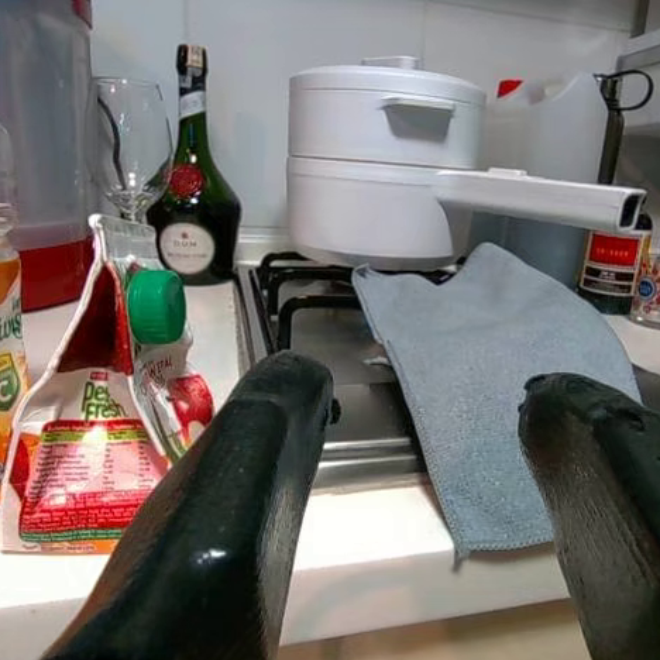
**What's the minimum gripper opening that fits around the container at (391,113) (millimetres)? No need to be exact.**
About 80 mm.

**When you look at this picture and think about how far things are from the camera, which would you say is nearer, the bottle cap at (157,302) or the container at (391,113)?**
The bottle cap.

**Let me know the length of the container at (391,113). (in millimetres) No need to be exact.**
About 174 mm.

